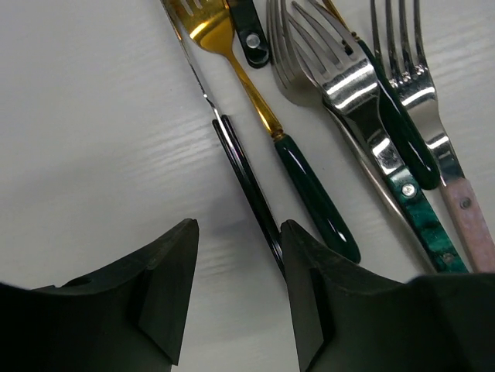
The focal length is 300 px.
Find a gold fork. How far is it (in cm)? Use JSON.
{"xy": [206, 22], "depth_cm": 14.8}
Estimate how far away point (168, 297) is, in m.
0.101
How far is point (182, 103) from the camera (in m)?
0.159
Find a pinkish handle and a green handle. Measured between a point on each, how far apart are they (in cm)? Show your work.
Pinkish handle: at (459, 197), depth ~ 15.7 cm
Green handle: at (336, 234), depth ~ 16.1 cm
Difference across the image ~ 6.7 cm
Depth difference = 16.1 - 15.7 = 0.4 cm
Total distance = sqrt(difference across the image**2 + depth difference**2) = sqrt(6.7**2 + 0.4**2) = 6.7 cm
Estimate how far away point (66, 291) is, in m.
0.062
